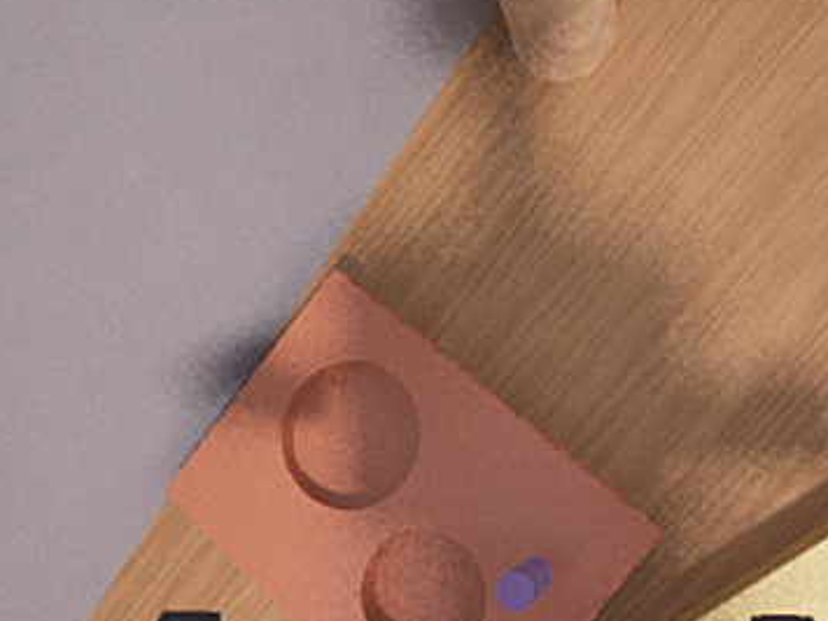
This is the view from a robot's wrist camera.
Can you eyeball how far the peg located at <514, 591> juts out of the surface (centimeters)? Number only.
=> 3.0
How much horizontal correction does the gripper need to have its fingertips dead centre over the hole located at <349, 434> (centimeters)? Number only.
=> 6.3
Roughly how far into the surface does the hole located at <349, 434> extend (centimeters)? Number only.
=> 0.7
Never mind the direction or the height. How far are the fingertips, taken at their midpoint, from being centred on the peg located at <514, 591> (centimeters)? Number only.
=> 0.3
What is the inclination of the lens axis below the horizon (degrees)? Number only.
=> 68
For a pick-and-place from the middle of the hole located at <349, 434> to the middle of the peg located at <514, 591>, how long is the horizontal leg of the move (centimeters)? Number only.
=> 6.0
